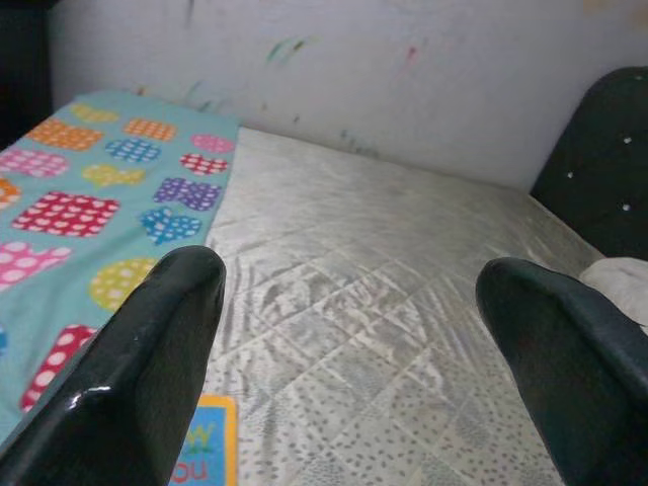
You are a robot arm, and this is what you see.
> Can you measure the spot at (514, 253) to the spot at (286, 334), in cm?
Around 82.7 cm, point to point.
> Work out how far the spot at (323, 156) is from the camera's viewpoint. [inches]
That's 56.1 in.
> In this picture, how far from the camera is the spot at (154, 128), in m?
Close to 1.178 m.
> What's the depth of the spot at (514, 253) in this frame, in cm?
120.5 cm, roughly.
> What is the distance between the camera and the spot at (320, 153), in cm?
Roughly 144.7 cm.
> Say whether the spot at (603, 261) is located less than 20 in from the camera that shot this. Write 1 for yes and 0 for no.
0
